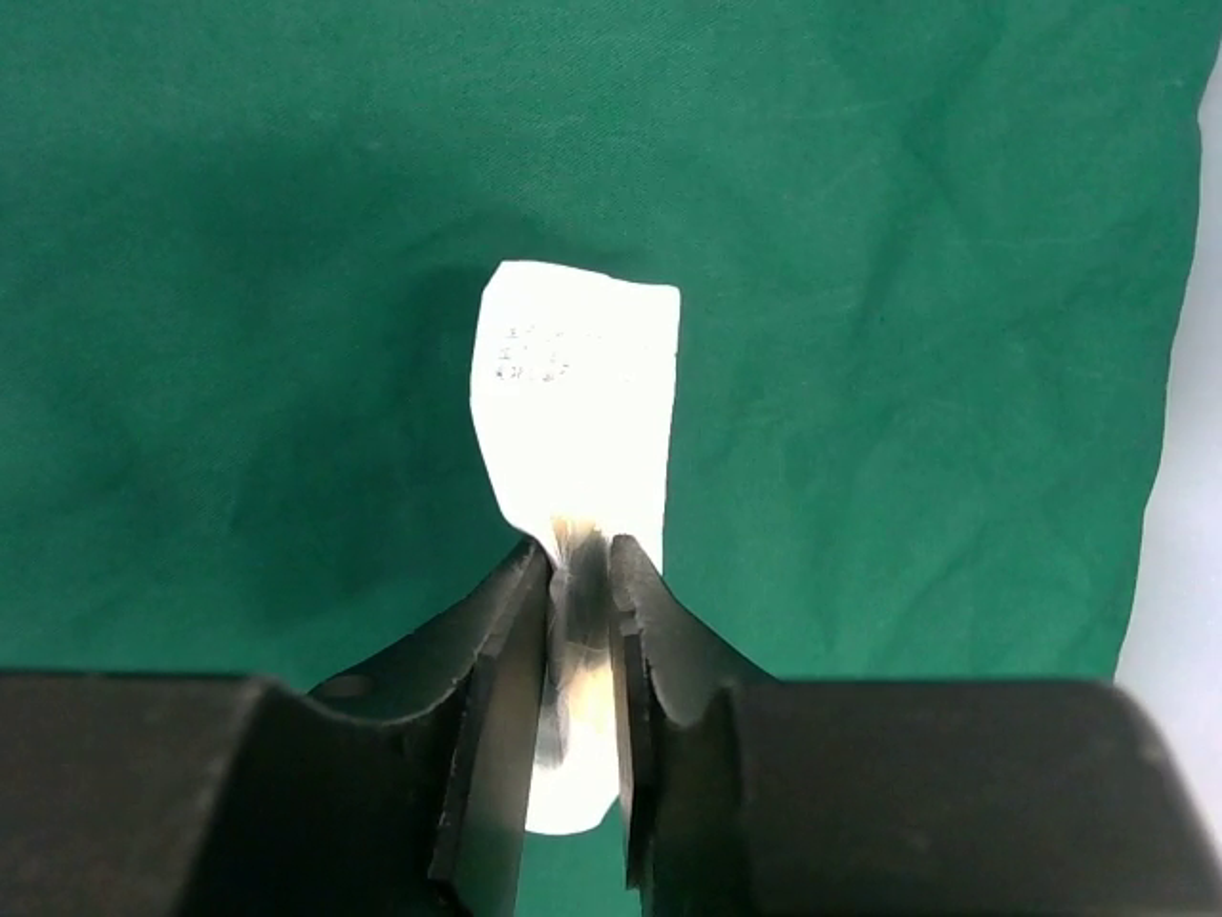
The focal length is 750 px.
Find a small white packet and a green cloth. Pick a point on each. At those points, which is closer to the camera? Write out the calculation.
Small white packet: pixel (575, 344), depth ~ 13.9 cm
Green cloth: pixel (919, 211), depth ~ 19.5 cm
Comparison: 13.9 < 19.5
Answer: small white packet
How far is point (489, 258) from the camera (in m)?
0.160
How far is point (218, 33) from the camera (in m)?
0.131
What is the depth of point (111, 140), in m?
0.131
